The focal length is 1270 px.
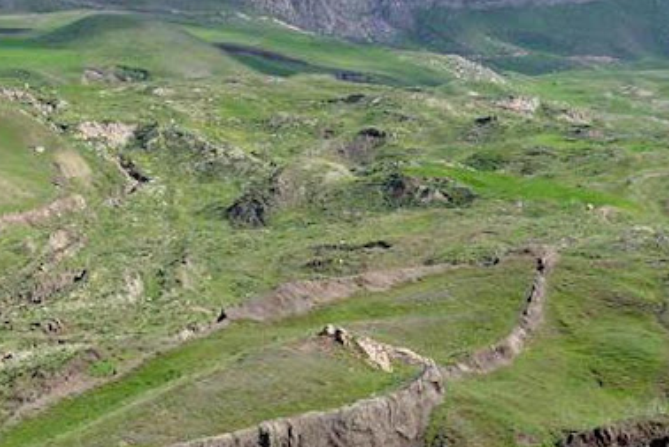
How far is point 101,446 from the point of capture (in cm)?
7500

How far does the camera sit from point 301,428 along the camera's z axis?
252ft

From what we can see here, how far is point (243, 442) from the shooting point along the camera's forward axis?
74.4 metres

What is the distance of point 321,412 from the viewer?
3101 inches

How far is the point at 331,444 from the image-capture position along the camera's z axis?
255ft
